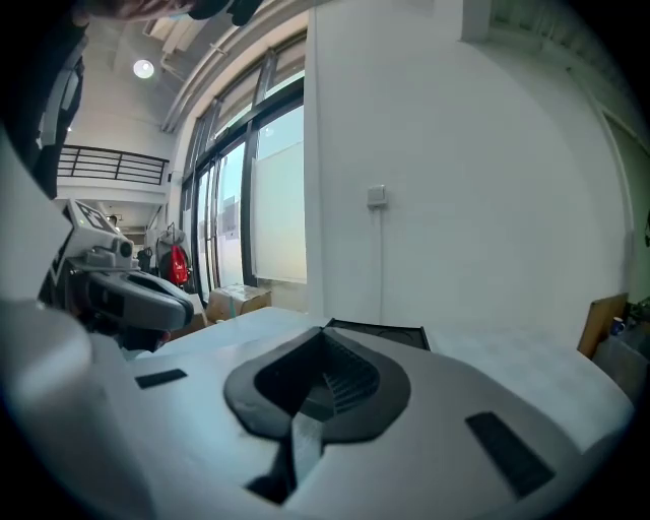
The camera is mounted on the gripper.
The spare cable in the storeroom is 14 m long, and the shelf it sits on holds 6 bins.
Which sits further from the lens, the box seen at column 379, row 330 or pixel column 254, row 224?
pixel column 254, row 224

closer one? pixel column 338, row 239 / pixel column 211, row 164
pixel column 338, row 239

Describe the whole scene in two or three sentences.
A wide-angle view looks across a pale surface with a dark, angular opening in the middle, towards a plain white wall with a small box mounted on it. On the left are tall dark-framed windows, a cardboard box, a grey and white machine and something bright red hanging further back. A railing and pipes can be seen high on the left, and a few items sit at the right edge.

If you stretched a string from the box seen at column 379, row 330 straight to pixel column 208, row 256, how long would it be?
233.7 cm

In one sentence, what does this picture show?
It shows a fisheye view of a bright, high-ceilinged indoor space with a white wall, tall windows and pale equipment in the foreground.

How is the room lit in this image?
It is brightly lit, with daylight from the tall windows and a round ceiling light.

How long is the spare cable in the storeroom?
14 m

